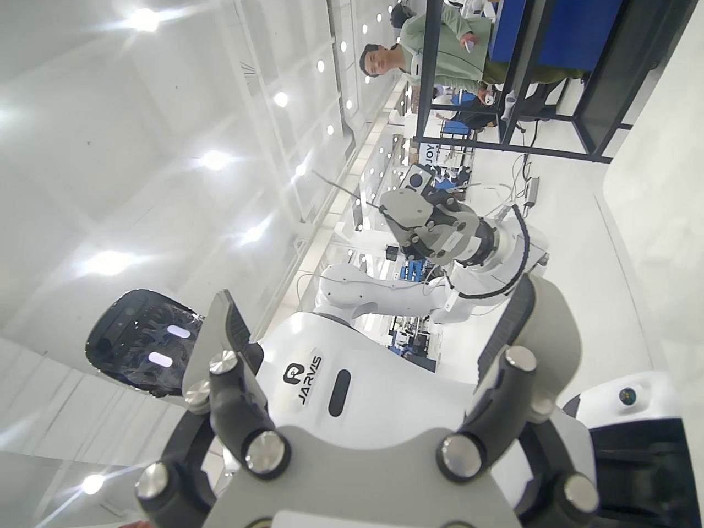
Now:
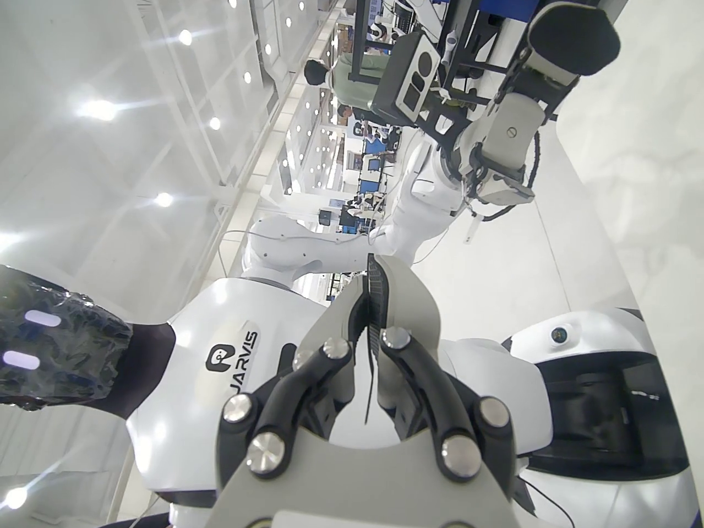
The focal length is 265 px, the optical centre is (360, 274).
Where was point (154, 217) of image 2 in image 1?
[245, 249]
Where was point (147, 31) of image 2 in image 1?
[251, 95]
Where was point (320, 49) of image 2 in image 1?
[395, 100]
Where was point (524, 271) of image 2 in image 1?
[605, 323]
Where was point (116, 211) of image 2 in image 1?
[216, 242]
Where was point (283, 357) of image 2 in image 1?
[339, 379]
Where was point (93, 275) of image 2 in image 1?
[192, 293]
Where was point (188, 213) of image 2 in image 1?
[271, 245]
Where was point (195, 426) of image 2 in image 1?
hidden
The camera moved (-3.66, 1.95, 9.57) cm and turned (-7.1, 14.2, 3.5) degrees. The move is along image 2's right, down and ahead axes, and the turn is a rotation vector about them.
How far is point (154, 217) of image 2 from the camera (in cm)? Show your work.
Match in image 1: (245, 249)
Lens distortion: too large to triangulate
Depth by eye: about 405.0 cm
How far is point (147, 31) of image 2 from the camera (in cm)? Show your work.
Match in image 1: (251, 95)
Lens distortion: too large to triangulate
Depth by eye: about 321.9 cm
